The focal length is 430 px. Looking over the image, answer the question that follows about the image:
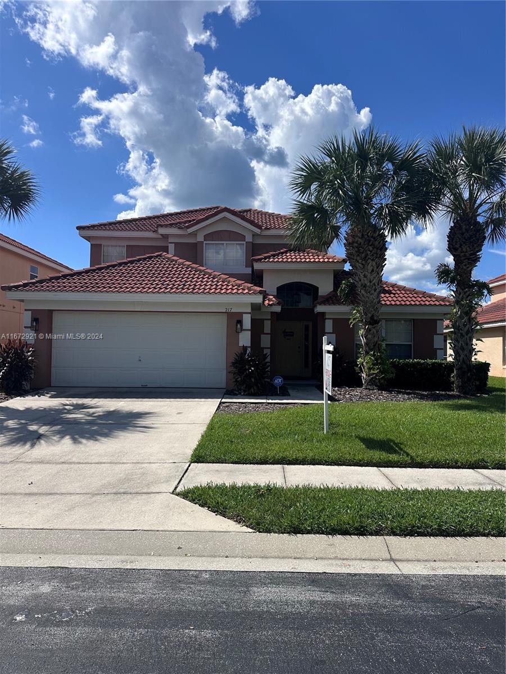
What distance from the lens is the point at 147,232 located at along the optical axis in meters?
20.0

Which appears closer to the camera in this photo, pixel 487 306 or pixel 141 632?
pixel 141 632

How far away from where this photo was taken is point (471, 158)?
1230cm

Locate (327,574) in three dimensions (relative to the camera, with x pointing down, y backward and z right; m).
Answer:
(2.14, -3.86, 0.67)

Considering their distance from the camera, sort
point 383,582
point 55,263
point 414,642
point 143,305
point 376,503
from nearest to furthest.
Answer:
point 414,642 < point 383,582 < point 376,503 < point 143,305 < point 55,263

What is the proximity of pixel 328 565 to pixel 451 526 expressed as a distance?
157 centimetres

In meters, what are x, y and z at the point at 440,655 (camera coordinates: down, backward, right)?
(2.13, -2.87, 1.26)

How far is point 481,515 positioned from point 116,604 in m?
3.93

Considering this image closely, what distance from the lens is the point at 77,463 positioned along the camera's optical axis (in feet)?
22.2

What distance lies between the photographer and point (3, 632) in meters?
3.04

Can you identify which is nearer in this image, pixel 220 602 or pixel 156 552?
pixel 220 602

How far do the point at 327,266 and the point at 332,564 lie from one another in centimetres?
1374

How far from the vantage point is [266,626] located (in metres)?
3.13

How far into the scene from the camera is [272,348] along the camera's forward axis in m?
17.6

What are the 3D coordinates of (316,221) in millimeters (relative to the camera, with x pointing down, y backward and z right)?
(-3595, -13320, 1986)

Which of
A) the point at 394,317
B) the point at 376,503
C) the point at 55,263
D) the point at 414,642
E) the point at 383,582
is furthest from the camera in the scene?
the point at 55,263

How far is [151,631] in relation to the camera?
10.1 feet

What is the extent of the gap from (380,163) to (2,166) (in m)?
11.7

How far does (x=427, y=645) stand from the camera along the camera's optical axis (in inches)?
116

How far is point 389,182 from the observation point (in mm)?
12828

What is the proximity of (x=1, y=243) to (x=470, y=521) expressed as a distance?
70.1 feet

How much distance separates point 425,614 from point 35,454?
248 inches

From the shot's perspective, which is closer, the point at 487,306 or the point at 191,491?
the point at 191,491
